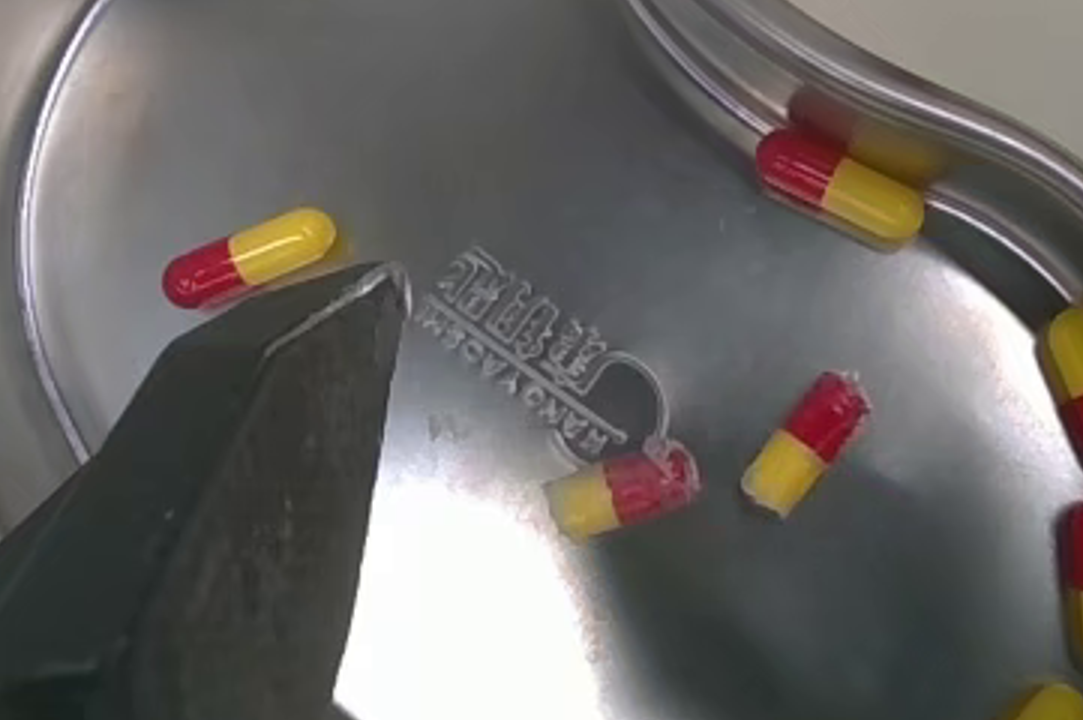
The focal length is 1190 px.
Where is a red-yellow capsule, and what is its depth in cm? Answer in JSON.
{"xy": [292, 241], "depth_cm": 15.3}
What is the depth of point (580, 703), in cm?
14.1
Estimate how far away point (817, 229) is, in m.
0.151
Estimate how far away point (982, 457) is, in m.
0.142
